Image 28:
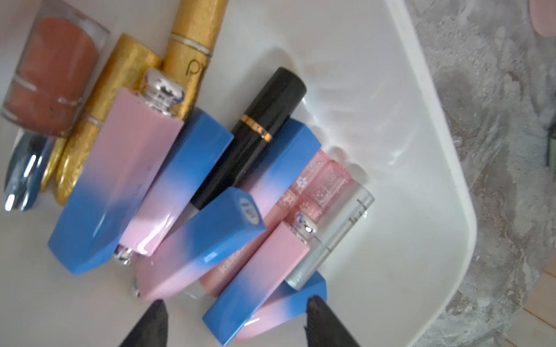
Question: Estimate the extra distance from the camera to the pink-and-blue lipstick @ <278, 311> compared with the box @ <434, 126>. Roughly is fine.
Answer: ~66 millimetres

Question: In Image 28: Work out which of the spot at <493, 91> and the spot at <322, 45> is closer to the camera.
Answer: the spot at <322, 45>

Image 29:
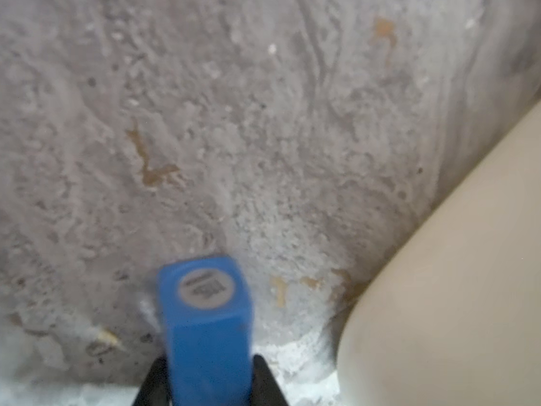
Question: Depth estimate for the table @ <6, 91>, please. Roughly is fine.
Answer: ~48 millimetres

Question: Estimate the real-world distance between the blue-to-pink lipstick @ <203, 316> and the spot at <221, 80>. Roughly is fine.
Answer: ~48 millimetres

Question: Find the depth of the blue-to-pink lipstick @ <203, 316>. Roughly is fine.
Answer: ~70 millimetres

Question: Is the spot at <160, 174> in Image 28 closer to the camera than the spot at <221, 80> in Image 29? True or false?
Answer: false

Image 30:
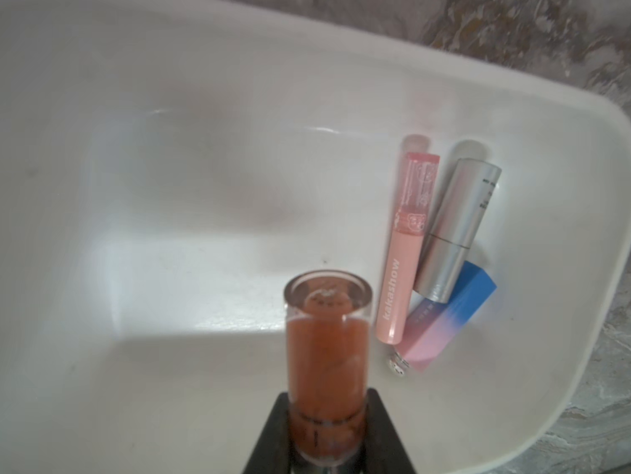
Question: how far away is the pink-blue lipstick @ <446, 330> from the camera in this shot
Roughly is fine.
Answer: ~166 millimetres

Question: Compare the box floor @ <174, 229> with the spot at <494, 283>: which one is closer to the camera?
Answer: the box floor @ <174, 229>

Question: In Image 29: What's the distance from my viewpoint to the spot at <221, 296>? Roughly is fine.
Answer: ~74 millimetres

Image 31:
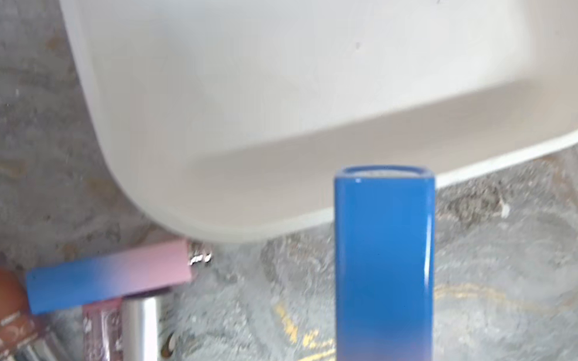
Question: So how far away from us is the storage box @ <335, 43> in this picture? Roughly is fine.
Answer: ~227 millimetres

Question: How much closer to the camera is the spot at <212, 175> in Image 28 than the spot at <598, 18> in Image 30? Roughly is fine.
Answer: 34 millimetres

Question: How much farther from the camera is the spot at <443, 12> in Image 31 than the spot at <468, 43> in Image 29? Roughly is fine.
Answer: 131 millimetres

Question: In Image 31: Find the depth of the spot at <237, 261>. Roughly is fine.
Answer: ~230 millimetres

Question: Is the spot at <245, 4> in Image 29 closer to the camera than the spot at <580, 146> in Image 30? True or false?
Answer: true

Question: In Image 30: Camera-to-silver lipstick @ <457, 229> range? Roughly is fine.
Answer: ~148 millimetres

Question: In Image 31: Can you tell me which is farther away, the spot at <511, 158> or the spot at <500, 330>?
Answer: the spot at <500, 330>

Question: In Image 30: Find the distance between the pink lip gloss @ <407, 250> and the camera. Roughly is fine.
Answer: ~150 millimetres

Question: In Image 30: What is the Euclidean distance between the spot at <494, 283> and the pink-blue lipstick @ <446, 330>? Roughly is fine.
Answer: ~39 millimetres

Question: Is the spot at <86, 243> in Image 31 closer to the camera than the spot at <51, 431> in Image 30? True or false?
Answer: false

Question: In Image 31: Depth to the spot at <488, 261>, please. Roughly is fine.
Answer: ~227 millimetres

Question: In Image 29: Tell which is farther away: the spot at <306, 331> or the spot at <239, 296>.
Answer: the spot at <306, 331>

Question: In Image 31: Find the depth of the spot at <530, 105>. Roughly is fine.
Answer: ~220 millimetres

